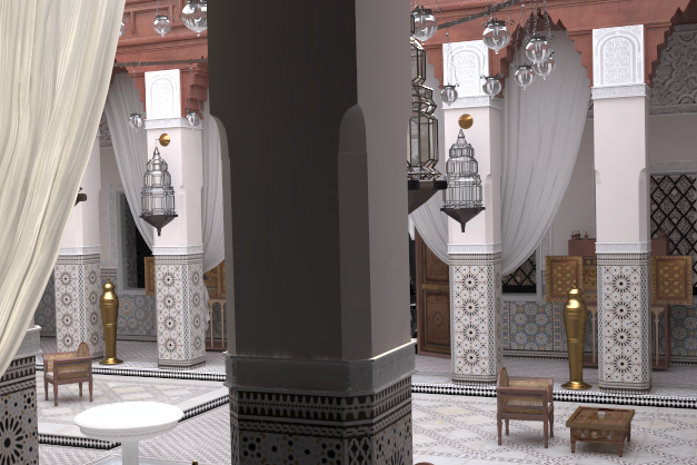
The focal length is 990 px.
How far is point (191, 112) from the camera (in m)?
5.199
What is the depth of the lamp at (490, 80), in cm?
407.8
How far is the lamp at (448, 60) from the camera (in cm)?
435.8
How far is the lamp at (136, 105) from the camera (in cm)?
528.6
